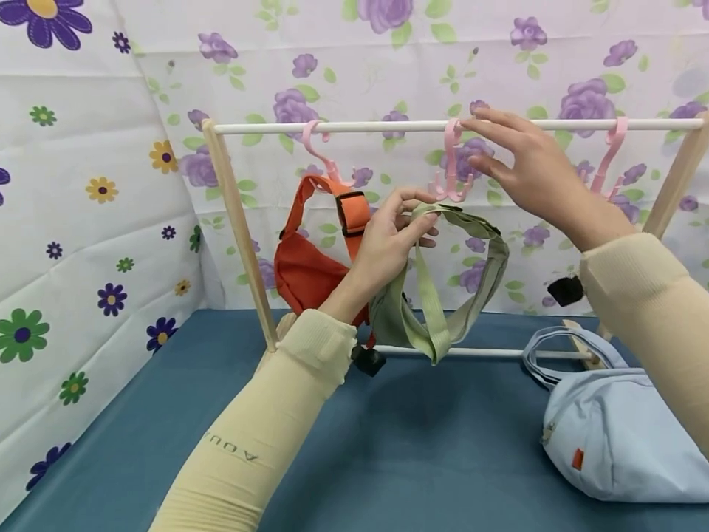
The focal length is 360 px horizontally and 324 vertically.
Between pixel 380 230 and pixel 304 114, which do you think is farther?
pixel 304 114

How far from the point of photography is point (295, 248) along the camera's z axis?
24.69 inches

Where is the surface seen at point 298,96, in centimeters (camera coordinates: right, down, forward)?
(-8.8, -29.6, 57.9)

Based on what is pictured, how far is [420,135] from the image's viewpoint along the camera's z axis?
23.20 inches

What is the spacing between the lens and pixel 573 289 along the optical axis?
35.5 centimetres

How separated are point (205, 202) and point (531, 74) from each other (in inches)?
22.95

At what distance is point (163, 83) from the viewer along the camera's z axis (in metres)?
0.559

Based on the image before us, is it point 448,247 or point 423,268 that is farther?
point 448,247

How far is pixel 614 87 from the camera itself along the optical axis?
0.507 meters

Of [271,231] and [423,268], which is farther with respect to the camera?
[271,231]

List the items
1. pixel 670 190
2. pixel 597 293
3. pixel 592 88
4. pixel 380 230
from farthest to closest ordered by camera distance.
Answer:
pixel 592 88 → pixel 670 190 → pixel 380 230 → pixel 597 293

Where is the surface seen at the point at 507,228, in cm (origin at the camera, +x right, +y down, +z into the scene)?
(28.6, -7.8, 65.9)

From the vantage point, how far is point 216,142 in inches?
19.04

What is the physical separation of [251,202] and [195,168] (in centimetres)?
11.0

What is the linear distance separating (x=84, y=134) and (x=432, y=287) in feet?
1.696

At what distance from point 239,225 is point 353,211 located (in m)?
0.186

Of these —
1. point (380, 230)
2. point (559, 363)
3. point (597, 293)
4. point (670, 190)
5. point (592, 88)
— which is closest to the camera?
point (597, 293)

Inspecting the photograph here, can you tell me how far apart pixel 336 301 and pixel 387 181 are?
343 mm

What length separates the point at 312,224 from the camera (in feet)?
2.279

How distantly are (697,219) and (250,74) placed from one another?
0.782 metres

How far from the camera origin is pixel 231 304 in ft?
2.784

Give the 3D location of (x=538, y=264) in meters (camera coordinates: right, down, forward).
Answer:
(0.354, -0.003, 0.676)

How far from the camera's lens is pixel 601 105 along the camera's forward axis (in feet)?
1.707
